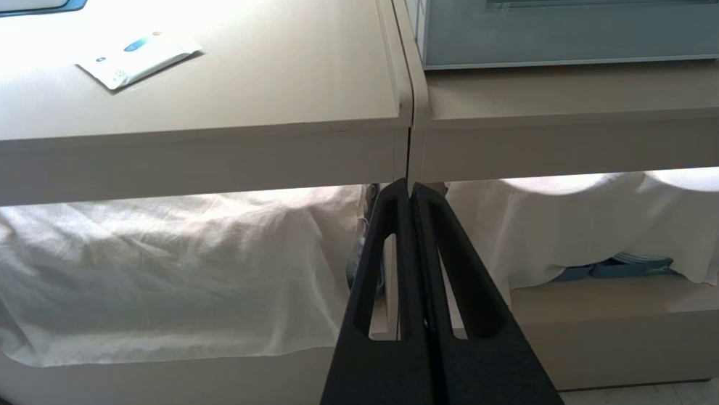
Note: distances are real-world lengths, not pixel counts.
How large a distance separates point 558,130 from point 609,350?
688 millimetres

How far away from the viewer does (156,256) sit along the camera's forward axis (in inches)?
32.09

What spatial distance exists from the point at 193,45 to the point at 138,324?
532 mm

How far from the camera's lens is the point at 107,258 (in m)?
0.818

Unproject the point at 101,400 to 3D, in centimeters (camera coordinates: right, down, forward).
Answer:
(-55.3, 42.3, 100.4)

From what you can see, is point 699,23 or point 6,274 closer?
point 699,23

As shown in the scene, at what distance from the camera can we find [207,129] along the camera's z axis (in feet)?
1.621

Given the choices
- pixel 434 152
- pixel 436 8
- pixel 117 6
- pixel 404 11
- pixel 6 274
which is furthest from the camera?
pixel 6 274

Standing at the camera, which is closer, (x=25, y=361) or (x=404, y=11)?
(x=404, y=11)

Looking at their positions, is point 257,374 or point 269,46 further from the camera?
point 257,374

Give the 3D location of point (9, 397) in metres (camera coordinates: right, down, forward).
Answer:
(-0.714, 0.398, 0.962)

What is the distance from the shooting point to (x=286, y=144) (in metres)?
0.514

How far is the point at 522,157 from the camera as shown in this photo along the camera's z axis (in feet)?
1.801

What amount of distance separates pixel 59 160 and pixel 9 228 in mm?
432

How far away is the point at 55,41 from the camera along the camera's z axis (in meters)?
0.630

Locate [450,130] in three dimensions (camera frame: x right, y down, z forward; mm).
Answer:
(97, -77, 511)

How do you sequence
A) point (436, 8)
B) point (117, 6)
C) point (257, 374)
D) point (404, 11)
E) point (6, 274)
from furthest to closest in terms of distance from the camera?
point (257, 374)
point (6, 274)
point (117, 6)
point (404, 11)
point (436, 8)

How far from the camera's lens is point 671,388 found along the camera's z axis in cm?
115.9

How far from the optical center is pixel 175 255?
81.3cm

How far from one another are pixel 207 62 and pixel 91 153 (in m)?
0.172

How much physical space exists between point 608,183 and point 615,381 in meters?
0.605

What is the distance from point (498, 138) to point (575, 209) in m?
0.353

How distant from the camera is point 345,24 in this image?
0.637 m
